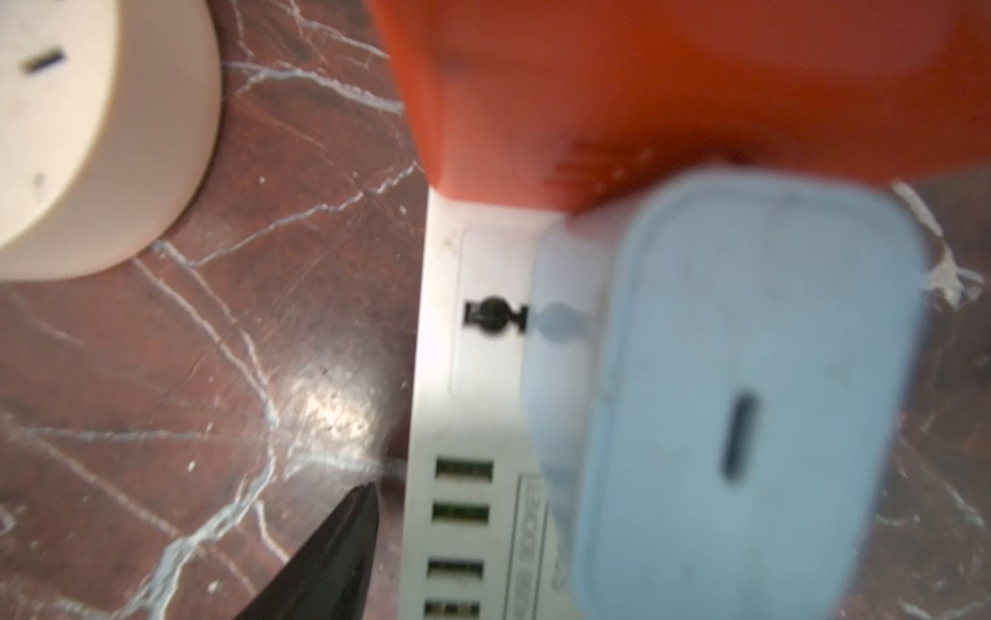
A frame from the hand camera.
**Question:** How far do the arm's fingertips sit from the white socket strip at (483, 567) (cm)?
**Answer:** 1.6 cm

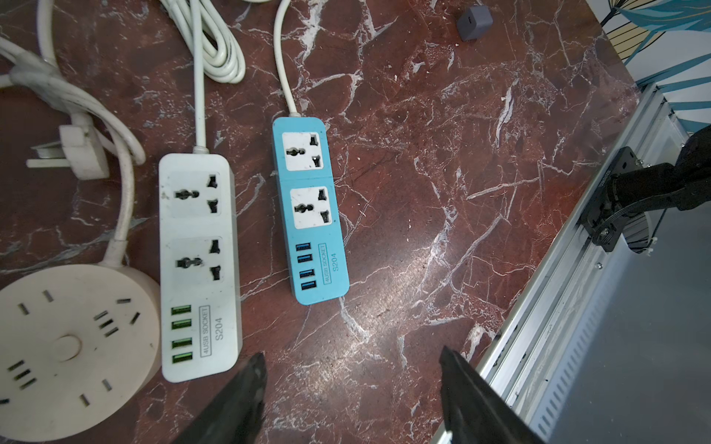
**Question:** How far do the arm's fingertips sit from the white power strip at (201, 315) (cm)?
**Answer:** 14.7 cm

